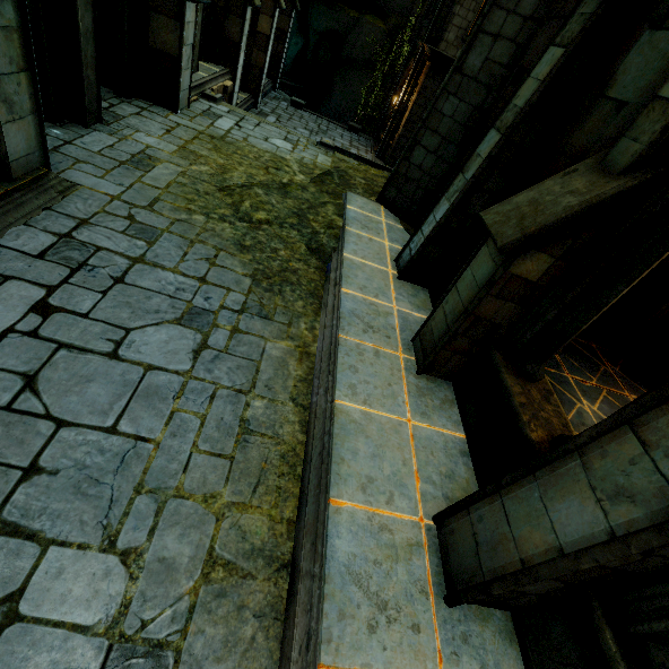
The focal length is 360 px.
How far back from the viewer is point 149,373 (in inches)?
150

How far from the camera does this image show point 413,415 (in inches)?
172

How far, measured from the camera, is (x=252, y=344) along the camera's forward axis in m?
4.64

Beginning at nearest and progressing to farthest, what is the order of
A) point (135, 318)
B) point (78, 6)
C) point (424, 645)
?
point (424, 645) → point (135, 318) → point (78, 6)

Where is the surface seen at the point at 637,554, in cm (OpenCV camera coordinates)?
(178, 129, 216)

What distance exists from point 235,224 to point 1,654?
593 centimetres

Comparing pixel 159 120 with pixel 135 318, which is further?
pixel 159 120

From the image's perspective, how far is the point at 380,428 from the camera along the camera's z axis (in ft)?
13.2

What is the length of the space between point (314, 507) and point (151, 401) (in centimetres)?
192

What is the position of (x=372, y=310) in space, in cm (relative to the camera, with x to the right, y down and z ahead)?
(58, -38, 565)

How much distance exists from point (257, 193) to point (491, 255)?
5107mm

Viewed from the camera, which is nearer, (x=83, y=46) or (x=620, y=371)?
(x=620, y=371)

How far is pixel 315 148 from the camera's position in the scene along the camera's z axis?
11506 millimetres

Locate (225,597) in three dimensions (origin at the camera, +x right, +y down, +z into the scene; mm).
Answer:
(-831, 1993, 2722)

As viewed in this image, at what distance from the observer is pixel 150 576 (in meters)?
2.64

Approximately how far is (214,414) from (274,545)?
1.40 metres

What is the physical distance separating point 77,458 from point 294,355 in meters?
2.53

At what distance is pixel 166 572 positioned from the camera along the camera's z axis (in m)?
2.70

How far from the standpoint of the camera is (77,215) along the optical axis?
17.0 feet

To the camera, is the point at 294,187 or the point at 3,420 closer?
the point at 3,420

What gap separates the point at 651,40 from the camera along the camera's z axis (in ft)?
12.4

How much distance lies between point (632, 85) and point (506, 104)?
177cm

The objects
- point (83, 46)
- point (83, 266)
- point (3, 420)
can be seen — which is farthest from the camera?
point (83, 46)
